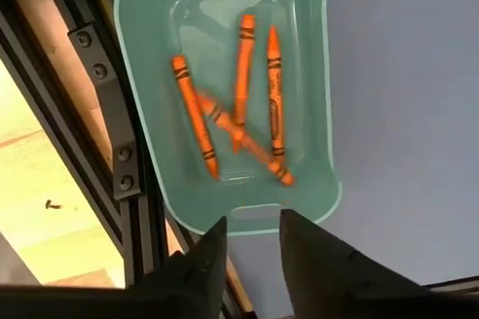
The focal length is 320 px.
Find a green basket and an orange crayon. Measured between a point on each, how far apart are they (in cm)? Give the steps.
Green basket: pixel (172, 23), depth ≈ 20.4 cm
Orange crayon: pixel (179, 63), depth ≈ 21.2 cm
Gap in the image plane ≈ 2.4 cm
Depth gap = 21.2 − 20.4 = 0.8 cm
Distance = √(gap in the image plane² + depth gap²) = √(2.4² + 0.8²) = 2.5 cm
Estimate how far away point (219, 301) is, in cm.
8.3
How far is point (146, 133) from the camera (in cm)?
17.7
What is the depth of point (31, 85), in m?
0.22
